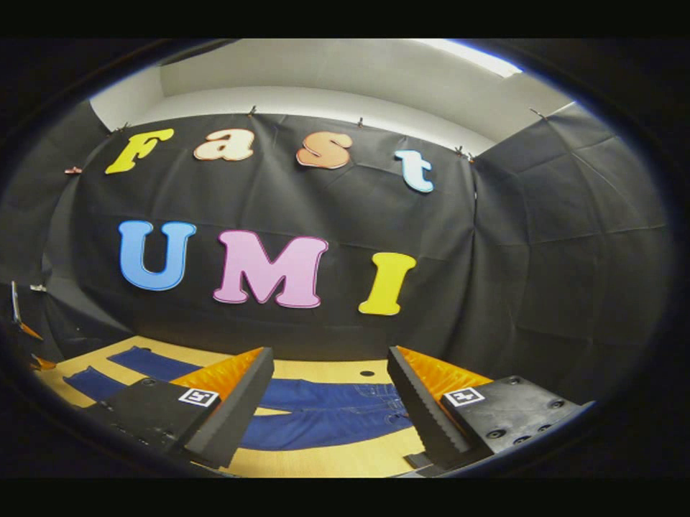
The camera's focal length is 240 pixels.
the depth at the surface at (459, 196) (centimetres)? About 90.1cm.
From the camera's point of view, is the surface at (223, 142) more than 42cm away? yes
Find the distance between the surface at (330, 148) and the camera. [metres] Somewhere near 0.724m.
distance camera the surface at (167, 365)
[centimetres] Maybe 54.2cm.
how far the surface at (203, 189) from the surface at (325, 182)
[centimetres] Approximately 40.8cm.
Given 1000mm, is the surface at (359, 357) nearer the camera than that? yes
